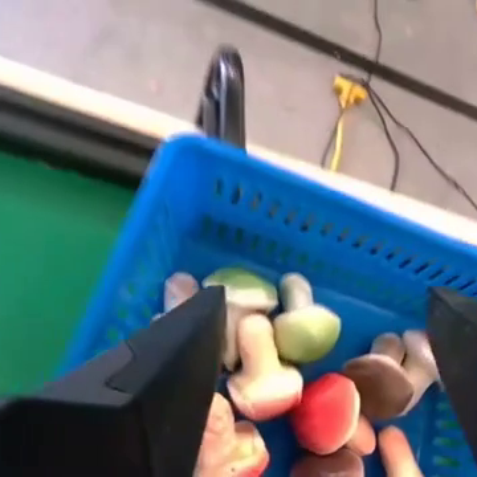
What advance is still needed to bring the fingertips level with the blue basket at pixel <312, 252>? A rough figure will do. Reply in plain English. Counting only the direction the gripper points, the blue basket at pixel <312, 252> is ahead of the jaw tips by 0.07 m.
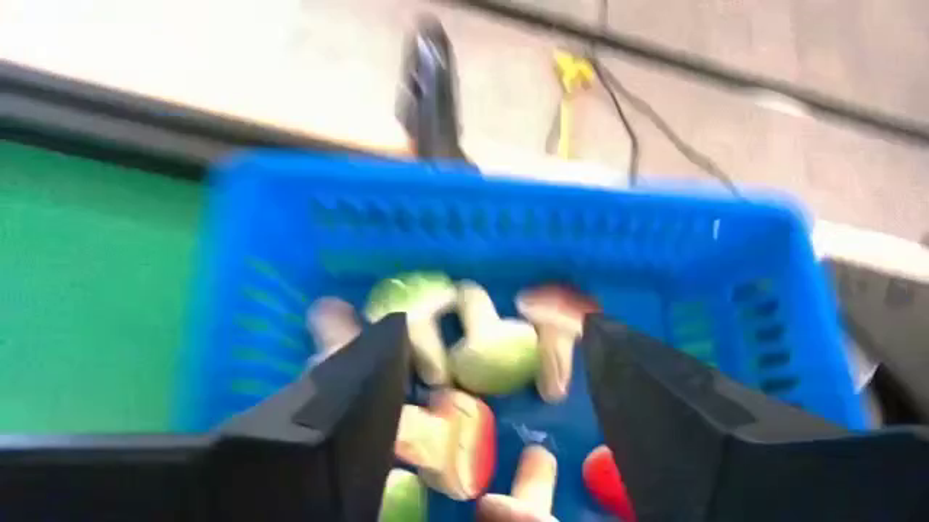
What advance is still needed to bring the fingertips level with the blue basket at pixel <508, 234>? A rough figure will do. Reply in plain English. Counting only the direction the gripper points, the blue basket at pixel <508, 234> is ahead of the jaw tips by 0.03 m.
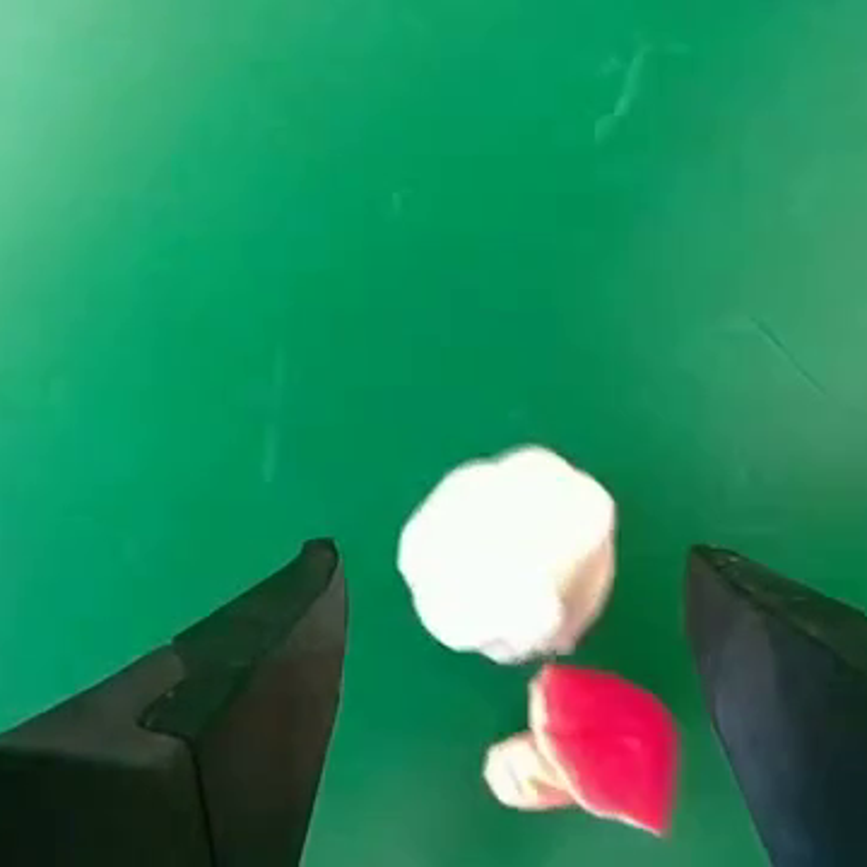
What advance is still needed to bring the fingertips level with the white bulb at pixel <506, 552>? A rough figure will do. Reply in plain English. Counting only the direction the gripper points, the white bulb at pixel <506, 552> is ahead of the jaw tips by 0.03 m.
